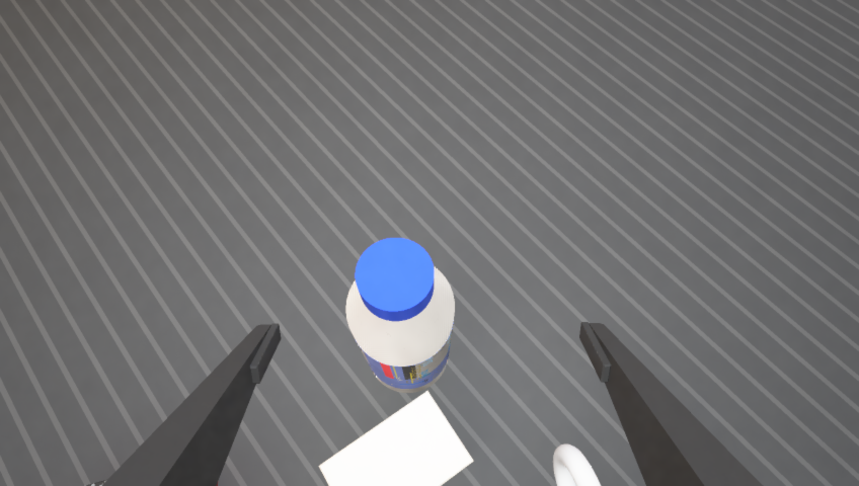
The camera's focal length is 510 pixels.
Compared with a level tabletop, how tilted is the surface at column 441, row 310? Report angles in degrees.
66
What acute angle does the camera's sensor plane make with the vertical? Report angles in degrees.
65
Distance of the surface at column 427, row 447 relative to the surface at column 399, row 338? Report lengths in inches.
3.4
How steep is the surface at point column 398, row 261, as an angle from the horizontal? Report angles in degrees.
0
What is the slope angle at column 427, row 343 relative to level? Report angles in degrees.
67
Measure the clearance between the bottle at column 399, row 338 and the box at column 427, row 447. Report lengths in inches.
0.2
